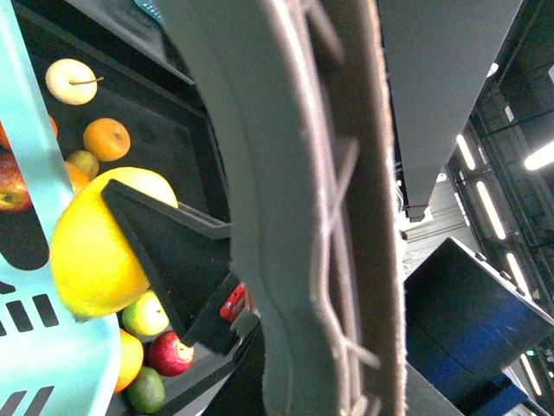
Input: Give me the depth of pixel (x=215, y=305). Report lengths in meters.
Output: About 0.135 m from the camera.
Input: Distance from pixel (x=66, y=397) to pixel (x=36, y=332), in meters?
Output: Straight line: 0.045 m.
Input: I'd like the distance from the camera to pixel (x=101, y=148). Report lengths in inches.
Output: About 24.1 in from the camera.
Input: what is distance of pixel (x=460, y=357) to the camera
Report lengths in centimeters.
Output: I'd say 15.7 cm.
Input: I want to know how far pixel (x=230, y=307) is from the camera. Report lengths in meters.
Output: 0.136 m from the camera.
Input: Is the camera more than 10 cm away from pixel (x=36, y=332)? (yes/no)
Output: Yes
